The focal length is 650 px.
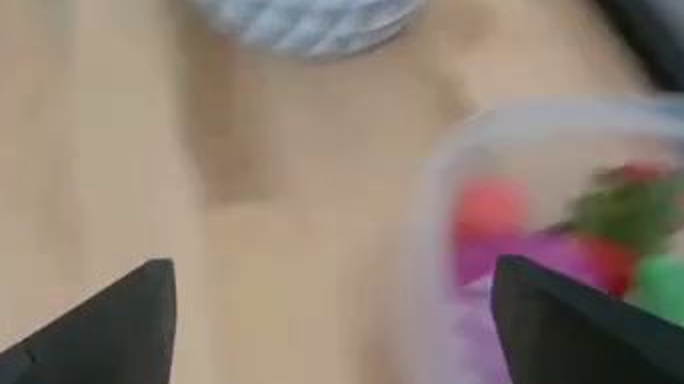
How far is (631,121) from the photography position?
0.248 metres

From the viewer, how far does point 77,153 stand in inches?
10.02

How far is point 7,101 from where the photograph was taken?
0.263 m

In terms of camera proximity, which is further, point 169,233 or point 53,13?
point 53,13

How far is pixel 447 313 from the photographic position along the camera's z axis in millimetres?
192

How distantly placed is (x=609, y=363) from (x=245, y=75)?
239mm

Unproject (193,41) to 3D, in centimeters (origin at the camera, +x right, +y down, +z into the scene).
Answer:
(-7.1, -7.1, 30.1)

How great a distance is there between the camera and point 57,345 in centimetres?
7.1

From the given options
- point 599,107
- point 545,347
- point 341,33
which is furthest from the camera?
point 341,33

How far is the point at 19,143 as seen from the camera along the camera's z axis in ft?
0.829

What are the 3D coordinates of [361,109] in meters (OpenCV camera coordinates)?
(0.008, -0.037, 0.294)

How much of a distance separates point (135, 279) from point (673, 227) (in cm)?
21.2

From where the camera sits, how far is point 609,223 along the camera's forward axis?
23.5 cm

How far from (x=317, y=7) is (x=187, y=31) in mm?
69

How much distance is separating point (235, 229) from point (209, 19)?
0.115 metres

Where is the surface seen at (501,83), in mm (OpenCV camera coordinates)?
(75, -52, 319)

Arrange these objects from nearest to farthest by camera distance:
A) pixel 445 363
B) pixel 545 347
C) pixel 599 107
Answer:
pixel 545 347 < pixel 445 363 < pixel 599 107

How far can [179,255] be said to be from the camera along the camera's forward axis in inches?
9.38

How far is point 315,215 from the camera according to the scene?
0.851 feet

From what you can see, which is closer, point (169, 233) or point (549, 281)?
point (549, 281)

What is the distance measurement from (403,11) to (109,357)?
257 millimetres

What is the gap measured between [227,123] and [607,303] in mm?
210
